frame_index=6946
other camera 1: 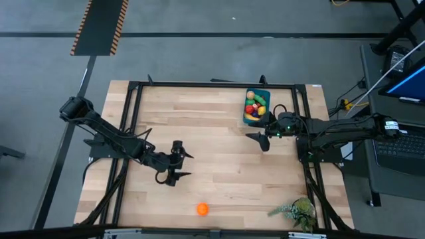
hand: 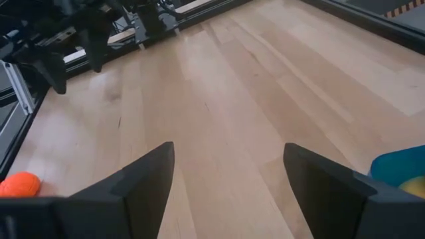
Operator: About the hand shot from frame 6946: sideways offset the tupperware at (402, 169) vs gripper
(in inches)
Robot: Right: 5.8 inches
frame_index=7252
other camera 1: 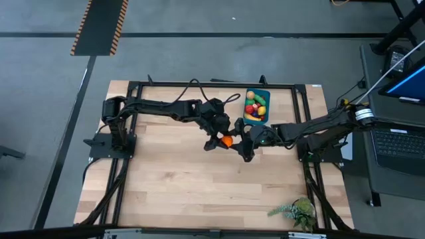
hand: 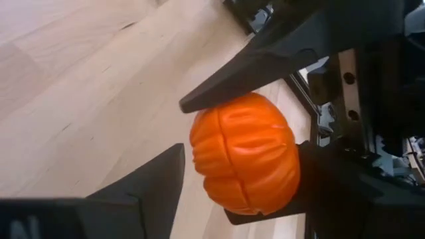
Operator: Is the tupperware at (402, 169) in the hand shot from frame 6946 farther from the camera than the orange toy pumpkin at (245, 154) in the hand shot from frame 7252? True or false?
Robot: True
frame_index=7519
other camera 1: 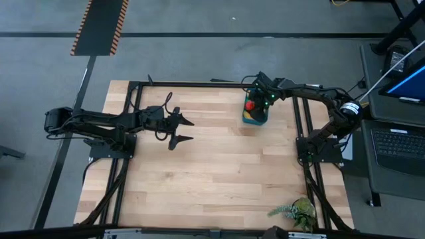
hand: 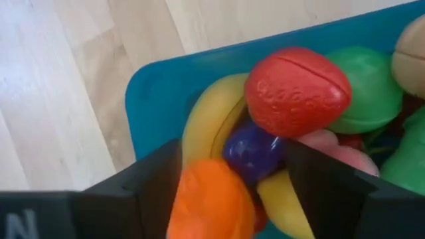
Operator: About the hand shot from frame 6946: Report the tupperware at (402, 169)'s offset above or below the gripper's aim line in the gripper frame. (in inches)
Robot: Down: 1.8 inches
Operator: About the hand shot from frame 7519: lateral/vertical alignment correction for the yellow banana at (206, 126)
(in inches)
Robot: Left: 0.5 inches and up: 0.6 inches
